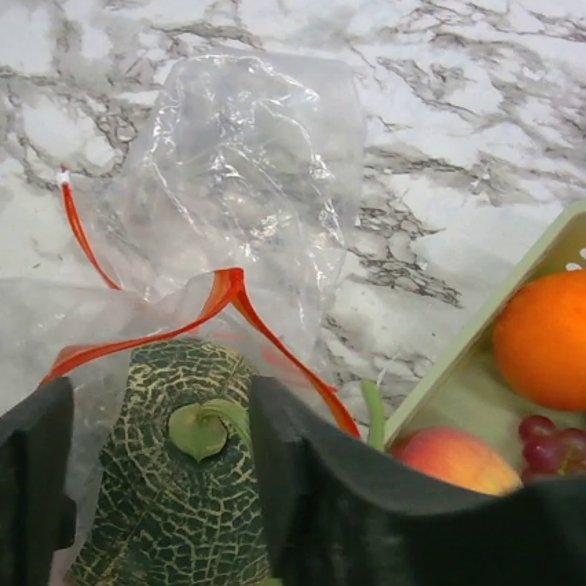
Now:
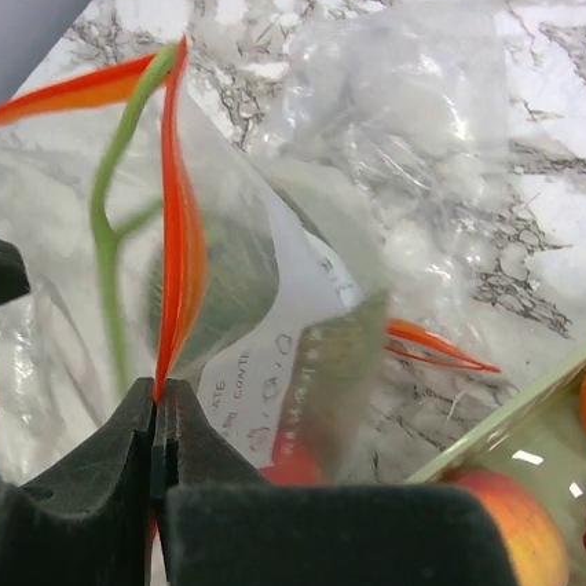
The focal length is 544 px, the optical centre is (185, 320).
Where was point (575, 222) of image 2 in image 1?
[443, 210]
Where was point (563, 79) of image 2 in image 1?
[405, 98]
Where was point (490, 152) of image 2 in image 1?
[360, 158]
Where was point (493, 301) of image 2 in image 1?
[391, 284]
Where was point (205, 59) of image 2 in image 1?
[75, 90]
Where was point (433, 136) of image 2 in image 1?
[309, 148]
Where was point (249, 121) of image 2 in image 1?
[129, 144]
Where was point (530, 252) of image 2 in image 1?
[412, 238]
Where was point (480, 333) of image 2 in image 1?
[387, 314]
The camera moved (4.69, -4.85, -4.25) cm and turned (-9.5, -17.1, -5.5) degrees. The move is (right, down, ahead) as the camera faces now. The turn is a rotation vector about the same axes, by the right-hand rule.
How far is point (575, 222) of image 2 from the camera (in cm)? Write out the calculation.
Match in image 1: (443, 210)
Lens distortion: too large to triangulate
Depth ≈ 33.0 cm
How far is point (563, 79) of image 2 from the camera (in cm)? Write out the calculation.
Match in image 1: (405, 98)
Lens distortion: too large to triangulate
Depth ≈ 35.3 cm
